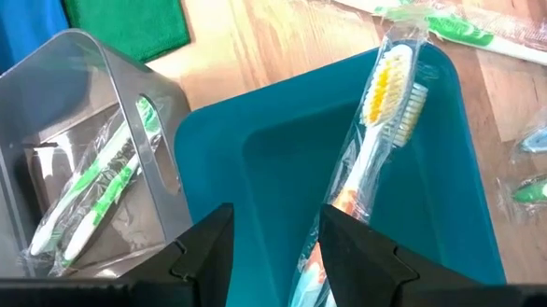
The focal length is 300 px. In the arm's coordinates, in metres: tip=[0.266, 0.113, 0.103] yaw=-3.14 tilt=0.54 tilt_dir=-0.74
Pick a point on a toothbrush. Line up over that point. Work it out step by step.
Toothbrush: pixel (385, 92)
Spot straight below the gripper: (327, 200)
Offset right in the image ≈ 0.036 m
Offset up in the image ≈ 0.050 m
Image right, in the arm's axes = (cos(yaw), sin(yaw)) = (cos(-3.14), sin(-3.14)) = (-1.000, -0.002)
Image up, in the arm's axes = (-sin(yaw), cos(yaw)) = (0.002, -1.000)
Move = offset right * image right + offset up * image up = 0.036 * (-1.000, -0.002) + 0.050 * (0.002, -1.000) = (-0.036, -0.050) m
New position = tip + move = (0.266, 0.113) + (-0.036, -0.050) = (0.230, 0.063) m
Distance to move = sqrt((-0.036)^2 + (-0.050)^2) = 0.062 m
Already lined up (within 0.02 m)? 0.062 >= 0.02, so no
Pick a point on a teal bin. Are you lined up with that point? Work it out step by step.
Teal bin: pixel (259, 141)
Spot straight below the gripper: (327, 200)
Offset right in the image ≈ -0.044 m
Offset up in the image ≈ 0.040 m
Image right, in the arm's axes = (cos(yaw), sin(yaw)) = (cos(-3.14), sin(-3.14)) = (-1.000, -0.002)
Image up, in the arm's axes = (-sin(yaw), cos(yaw)) = (0.002, -1.000)
Move = offset right * image right + offset up * image up = -0.044 * (-1.000, -0.002) + 0.040 * (0.002, -1.000) = (0.044, -0.040) m
New position = tip + move = (0.266, 0.113) + (0.044, -0.040) = (0.310, 0.073) m
Distance to move = sqrt(0.044^2 + (-0.040)^2) = 0.059 m
Lined up (within 0.02 m)? 0.059 >= 0.02, so no
